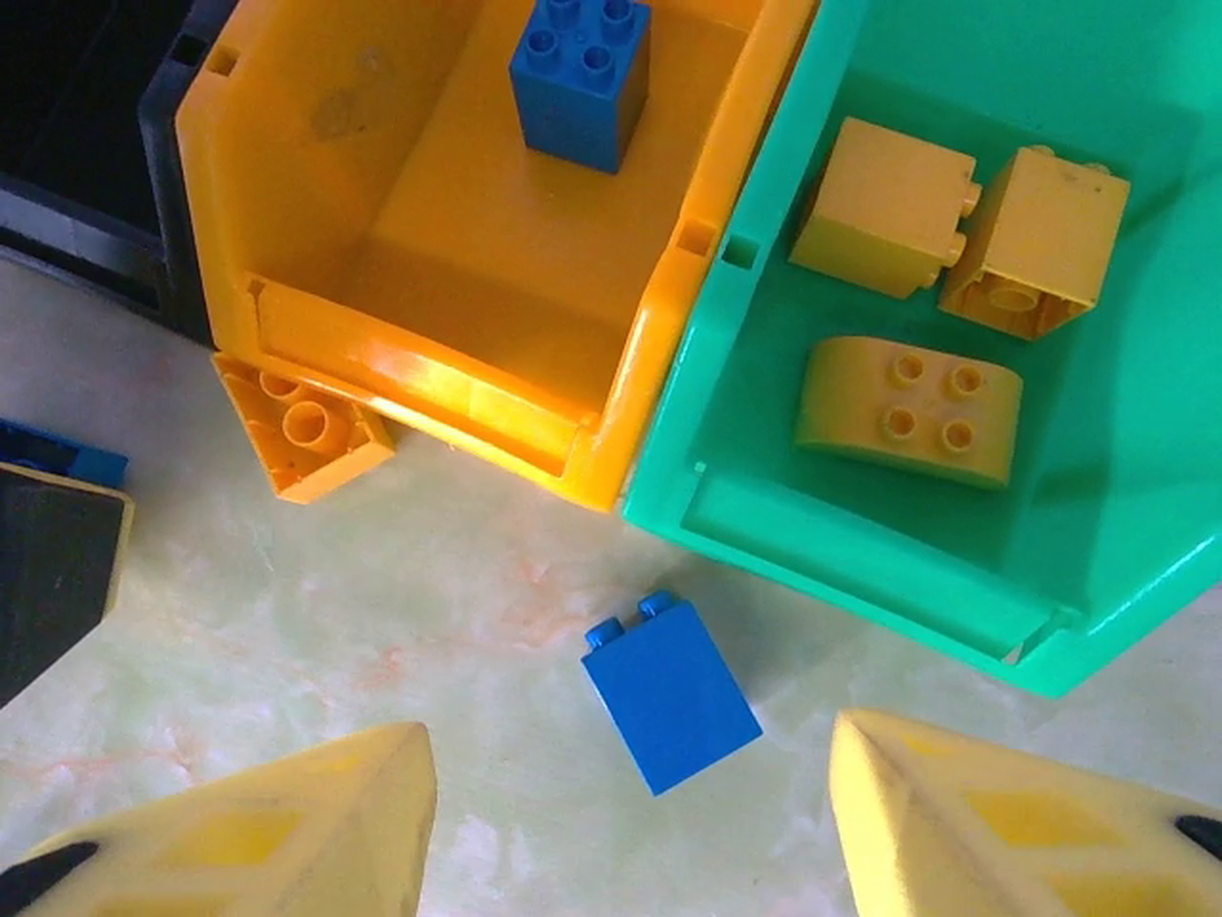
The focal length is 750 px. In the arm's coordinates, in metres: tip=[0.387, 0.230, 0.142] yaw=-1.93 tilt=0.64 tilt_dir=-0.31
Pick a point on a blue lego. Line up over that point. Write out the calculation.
Blue lego: at (676, 705)
Where the gripper would land: (643, 681)
Offset right in the image ≈ 0.009 m
Offset up in the image ≈ -0.006 m
Image right, in the arm's axes = (cos(yaw), sin(yaw)) = (cos(-1.93), sin(-1.93)) = (-0.352, -0.936)
Image up, in the arm's axes = (-sin(yaw), cos(yaw)) = (0.936, -0.352)
Move = offset right × image right + offset up × image up = 0.009 × (-0.352, -0.936) + (-0.006) × (0.936, -0.352) = (-0.009, -0.006) m
Target = tip + move = (0.387, 0.230) + (-0.009, -0.006) = (0.378, 0.224) m
Distance to move = √((-0.009)² + (-0.006)²) = 0.011 m
Lined up before the move (within 0.02 m)? 0.011 < 0.02, so yes
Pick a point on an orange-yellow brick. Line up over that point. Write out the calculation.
Orange-yellow brick: at (884, 402)
Where the gripper would land: (643, 681)
Offset right in the image ≈ 0.069 m
Offset up in the image ≈ 0.072 m
Image right, in the arm's axes = (cos(yaw), sin(yaw)) = (cos(-1.93), sin(-1.93)) = (-0.352, -0.936)
Image up, in the arm's axes = (-sin(yaw), cos(yaw)) = (0.936, -0.352)
Move = offset right × image right + offset up × image up = 0.069 × (-0.352, -0.936) + 0.072 × (0.936, -0.352) = (0.043, -0.090) m
Target = tip + move = (0.387, 0.230) + (0.043, -0.090) = (0.430, 0.140) m
Distance to move = √(0.043² + (-0.090)²) = 0.100 m
Lined up before the move (within 0.02 m)? 0.100 ≥ 0.02, so no
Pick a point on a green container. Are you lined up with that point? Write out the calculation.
Green container: at (978, 600)
Where the gripper would land: (643, 681)
Offset right in the image ≈ 0.082 m
Offset up in the image ≈ 0.018 m
Image right, in the arm's axes = (cos(yaw), sin(yaw)) = (cos(-1.93), sin(-1.93)) = (-0.352, -0.936)
Image up, in the arm's axes = (-sin(yaw), cos(yaw)) = (0.936, -0.352)
Move = offset right × image right + offset up × image up = 0.082 × (-0.352, -0.936) + 0.018 × (0.936, -0.352) = (-0.012, -0.083) m
Target = tip + move = (0.387, 0.230) + (-0.012, -0.083) = (0.375, 0.147) m
Distance to move = √((-0.012)² + (-0.083)²) = 0.084 m
Lined up (within 0.02 m)? 0.084 ≥ 0.02, so no
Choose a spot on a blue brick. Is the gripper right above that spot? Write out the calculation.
Blue brick: at (27, 447)
Where the gripper would land: (643, 681)
Offset right in the image ≈ -0.179 m
Offset up in the image ≈ 0.067 m
Image right, in the arm's axes = (cos(yaw), sin(yaw)) = (cos(-1.93), sin(-1.93)) = (-0.352, -0.936)
Image up, in the arm's axes = (-sin(yaw), cos(yaw)) = (0.936, -0.352)
Move = offset right × image right + offset up × image up = -0.179 × (-0.352, -0.936) + 0.067 × (0.936, -0.352) = (0.126, 0.144) m
Target = tip + move = (0.387, 0.230) + (0.126, 0.144) = (0.513, 0.374) m
Distance to move = √(0.126² + 0.144²) = 0.191 m
Lined up (within 0.02 m)? 0.191 ≥ 0.02, so no
